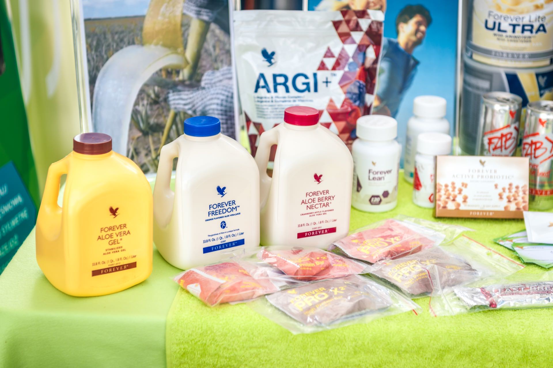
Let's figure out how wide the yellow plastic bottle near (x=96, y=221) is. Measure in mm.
135 millimeters
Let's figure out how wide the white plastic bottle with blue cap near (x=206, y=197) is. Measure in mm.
132 millimeters
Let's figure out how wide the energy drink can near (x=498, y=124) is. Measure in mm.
61 millimeters
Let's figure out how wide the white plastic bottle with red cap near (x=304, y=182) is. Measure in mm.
119 millimeters
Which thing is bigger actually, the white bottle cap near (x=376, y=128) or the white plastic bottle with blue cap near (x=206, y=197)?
the white plastic bottle with blue cap
